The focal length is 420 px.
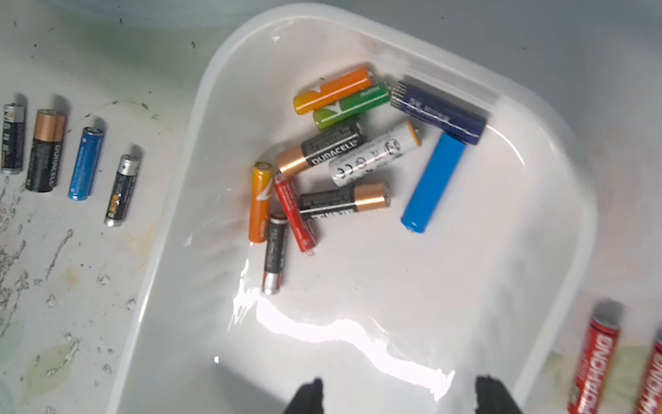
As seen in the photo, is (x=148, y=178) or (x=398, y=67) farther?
(x=148, y=178)

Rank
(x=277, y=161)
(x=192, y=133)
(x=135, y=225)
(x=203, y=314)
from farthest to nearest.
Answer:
(x=135, y=225)
(x=203, y=314)
(x=277, y=161)
(x=192, y=133)

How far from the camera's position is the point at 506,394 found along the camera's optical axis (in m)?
0.087

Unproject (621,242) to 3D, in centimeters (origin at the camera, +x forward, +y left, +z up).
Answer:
(19.7, -14.3, -1.6)

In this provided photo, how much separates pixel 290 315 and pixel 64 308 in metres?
0.172

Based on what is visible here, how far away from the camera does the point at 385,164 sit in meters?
0.229

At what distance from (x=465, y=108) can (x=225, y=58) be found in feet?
0.383

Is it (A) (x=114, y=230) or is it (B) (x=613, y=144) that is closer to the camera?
(B) (x=613, y=144)

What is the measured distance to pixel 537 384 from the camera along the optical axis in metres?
0.225

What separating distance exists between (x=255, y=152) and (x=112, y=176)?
11.4 centimetres

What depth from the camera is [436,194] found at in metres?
0.214

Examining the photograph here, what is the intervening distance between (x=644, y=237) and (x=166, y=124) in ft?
0.893

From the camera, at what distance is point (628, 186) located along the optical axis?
7.49 inches

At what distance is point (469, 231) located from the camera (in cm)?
22.0

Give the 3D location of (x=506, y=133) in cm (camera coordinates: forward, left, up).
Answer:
(20.4, -8.9, 3.5)

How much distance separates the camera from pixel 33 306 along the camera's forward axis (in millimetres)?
338

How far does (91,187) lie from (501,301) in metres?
0.264

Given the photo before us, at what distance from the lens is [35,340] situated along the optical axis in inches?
13.49

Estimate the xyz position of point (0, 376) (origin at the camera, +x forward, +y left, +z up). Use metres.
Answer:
(0.359, 0.236, -0.111)

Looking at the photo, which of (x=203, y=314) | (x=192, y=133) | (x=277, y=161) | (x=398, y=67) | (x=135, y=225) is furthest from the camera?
(x=135, y=225)

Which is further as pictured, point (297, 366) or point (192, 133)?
point (297, 366)

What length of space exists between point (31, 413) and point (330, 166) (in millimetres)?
290

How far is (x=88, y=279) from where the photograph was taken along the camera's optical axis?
31.7 centimetres
